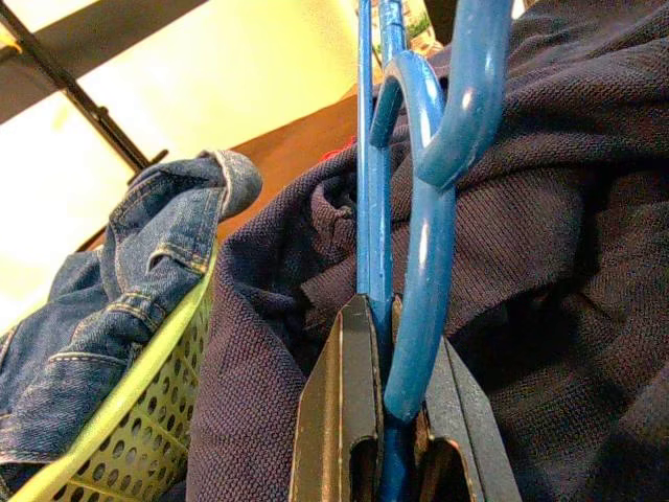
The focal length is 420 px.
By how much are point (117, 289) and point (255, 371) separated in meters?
0.18

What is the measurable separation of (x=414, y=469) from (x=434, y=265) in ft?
0.12

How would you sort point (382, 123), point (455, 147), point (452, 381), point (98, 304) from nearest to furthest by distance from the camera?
point (455, 147) → point (452, 381) → point (382, 123) → point (98, 304)

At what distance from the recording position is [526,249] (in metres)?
0.12

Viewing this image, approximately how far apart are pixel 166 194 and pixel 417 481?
0.799 feet

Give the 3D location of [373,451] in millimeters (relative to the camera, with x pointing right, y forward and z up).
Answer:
(7, 64, -31)

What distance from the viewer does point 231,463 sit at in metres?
0.10

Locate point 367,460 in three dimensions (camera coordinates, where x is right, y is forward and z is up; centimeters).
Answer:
(0.6, 6.4, -3.3)

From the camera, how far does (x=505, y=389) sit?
0.12m

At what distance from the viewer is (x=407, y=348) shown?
0.06 meters

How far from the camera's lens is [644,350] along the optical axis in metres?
0.10

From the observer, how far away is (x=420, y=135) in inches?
2.44

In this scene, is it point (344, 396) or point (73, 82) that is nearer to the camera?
point (344, 396)

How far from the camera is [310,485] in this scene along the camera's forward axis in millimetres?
60

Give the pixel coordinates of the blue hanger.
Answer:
(418,209)

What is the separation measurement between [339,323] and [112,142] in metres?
0.97

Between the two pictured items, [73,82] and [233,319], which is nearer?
[233,319]

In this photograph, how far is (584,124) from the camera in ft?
0.39
